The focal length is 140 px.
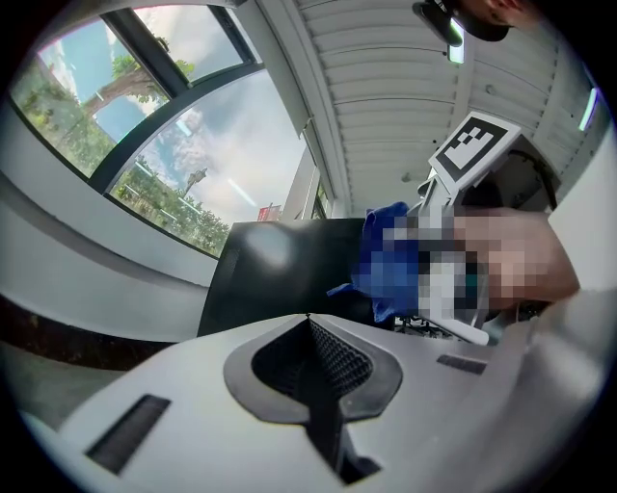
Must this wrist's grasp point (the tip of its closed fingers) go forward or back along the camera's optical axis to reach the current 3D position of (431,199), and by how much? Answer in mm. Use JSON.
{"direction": "back", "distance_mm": 25}

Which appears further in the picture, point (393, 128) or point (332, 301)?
point (393, 128)

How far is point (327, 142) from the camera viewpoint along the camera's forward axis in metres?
1.968

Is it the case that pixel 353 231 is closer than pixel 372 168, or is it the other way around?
pixel 353 231

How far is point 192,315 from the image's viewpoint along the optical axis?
36.5 cm

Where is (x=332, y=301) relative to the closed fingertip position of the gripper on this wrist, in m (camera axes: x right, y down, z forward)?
(0.031, 0.032, 0.096)

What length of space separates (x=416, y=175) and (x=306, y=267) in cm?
335.9

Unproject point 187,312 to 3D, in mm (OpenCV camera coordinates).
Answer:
(-365, 211, 352)

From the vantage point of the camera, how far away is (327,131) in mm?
1808

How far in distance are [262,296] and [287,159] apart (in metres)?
1.613

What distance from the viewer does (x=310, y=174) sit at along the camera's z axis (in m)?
2.118

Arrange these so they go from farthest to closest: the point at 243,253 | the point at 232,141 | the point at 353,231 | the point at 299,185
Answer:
1. the point at 299,185
2. the point at 232,141
3. the point at 243,253
4. the point at 353,231

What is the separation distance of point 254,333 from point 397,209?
211 mm

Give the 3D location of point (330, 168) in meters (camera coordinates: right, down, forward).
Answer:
(0.432, -1.366, 2.412)

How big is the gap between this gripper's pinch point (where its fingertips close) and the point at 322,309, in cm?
10.7

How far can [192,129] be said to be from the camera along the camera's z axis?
1.814 ft

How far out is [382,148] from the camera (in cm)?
209.4

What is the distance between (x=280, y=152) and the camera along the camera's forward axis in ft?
4.380

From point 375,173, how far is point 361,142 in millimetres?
747

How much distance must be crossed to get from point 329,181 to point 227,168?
83.46 inches

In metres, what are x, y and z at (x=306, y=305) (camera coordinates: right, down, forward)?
(0.000, 0.096, 0.217)

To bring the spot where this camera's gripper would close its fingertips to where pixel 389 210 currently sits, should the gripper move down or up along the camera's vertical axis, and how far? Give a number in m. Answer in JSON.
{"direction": "up", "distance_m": 0.098}

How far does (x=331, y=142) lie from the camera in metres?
1.956

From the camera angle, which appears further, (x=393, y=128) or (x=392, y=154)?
(x=392, y=154)

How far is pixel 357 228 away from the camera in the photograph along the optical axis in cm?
24.0

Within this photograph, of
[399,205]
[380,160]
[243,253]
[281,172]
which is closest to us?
[399,205]

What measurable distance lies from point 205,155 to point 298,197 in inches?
50.38
